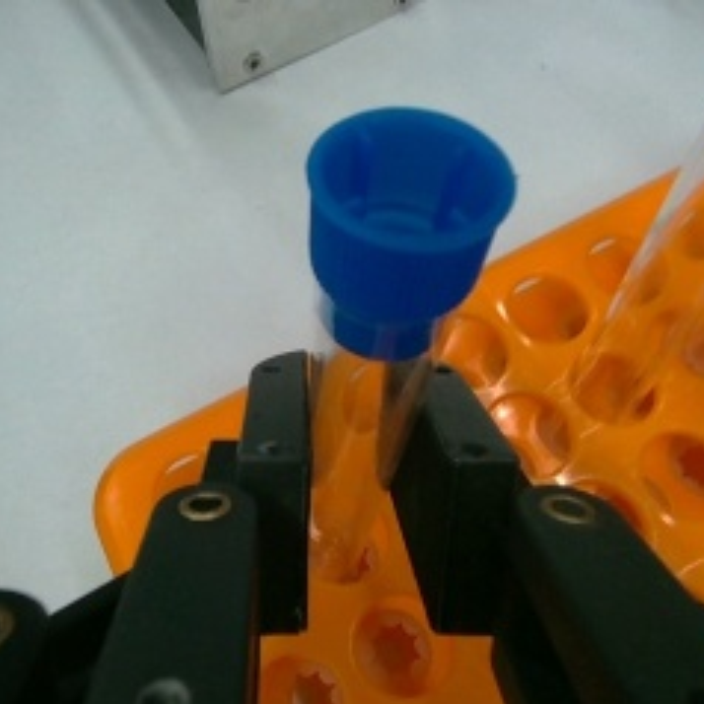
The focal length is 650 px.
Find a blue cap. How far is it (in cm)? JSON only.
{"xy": [412, 178], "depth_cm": 5.7}
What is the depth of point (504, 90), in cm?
24.5
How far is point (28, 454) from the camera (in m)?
0.19
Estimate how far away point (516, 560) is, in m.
0.07
